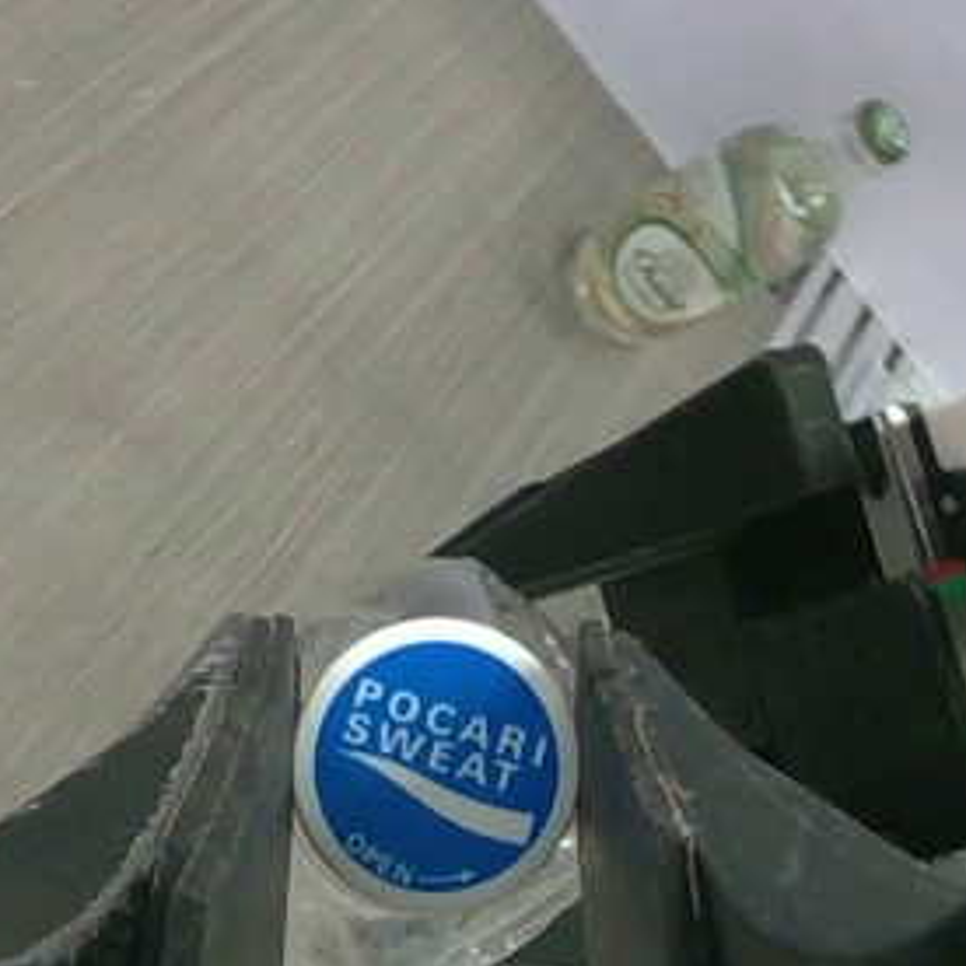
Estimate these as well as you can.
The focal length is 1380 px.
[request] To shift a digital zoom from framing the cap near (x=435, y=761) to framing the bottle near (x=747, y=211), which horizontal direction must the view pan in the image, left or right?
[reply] Right.
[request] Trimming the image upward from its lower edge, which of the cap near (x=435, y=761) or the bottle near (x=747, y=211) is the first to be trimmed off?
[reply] The cap.
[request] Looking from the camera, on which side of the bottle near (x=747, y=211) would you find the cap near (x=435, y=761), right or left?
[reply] Left.
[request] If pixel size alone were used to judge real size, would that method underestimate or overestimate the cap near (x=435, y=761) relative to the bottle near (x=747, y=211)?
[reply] Overestimate.
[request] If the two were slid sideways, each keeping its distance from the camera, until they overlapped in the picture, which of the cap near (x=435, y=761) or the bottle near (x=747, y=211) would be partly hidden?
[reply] The bottle.
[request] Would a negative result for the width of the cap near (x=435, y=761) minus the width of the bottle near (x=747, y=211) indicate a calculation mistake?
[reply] No.
